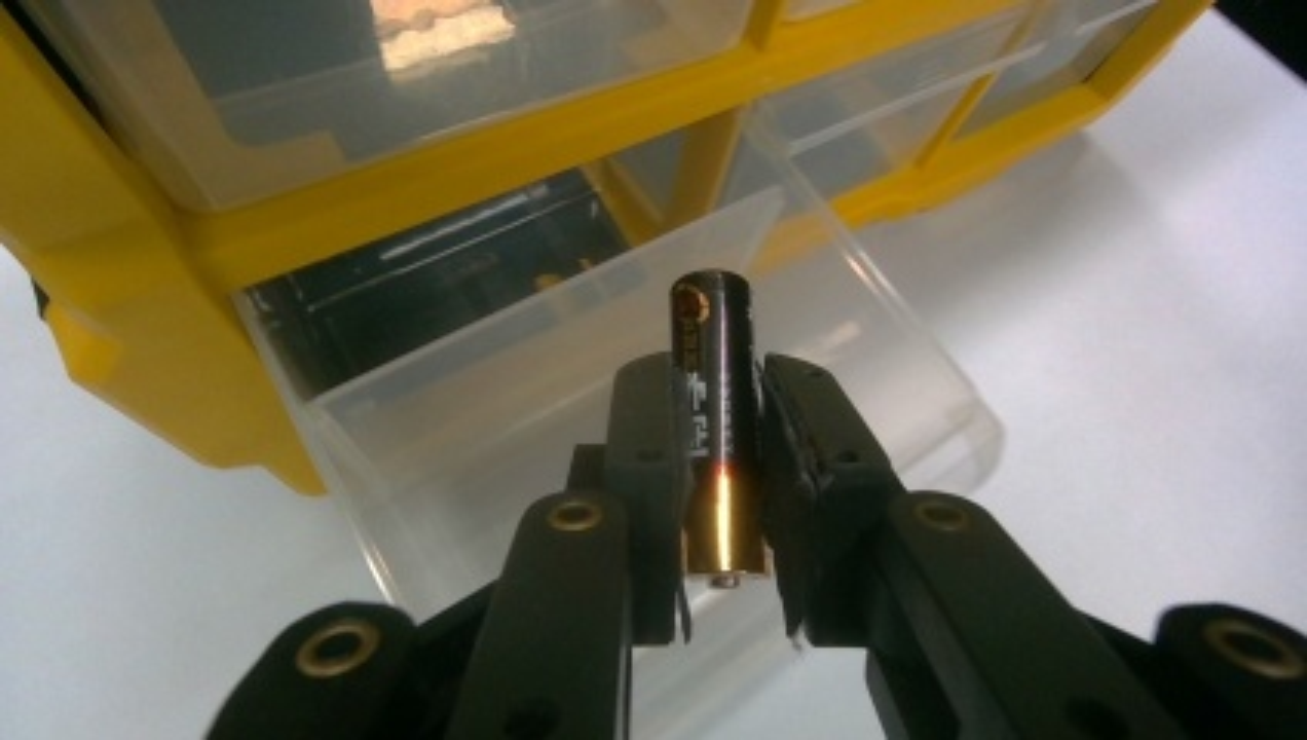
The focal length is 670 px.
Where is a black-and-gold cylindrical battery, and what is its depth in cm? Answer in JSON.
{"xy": [710, 294], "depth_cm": 9.4}
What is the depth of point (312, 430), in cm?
11.4
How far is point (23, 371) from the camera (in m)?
0.208
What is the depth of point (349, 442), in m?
0.135
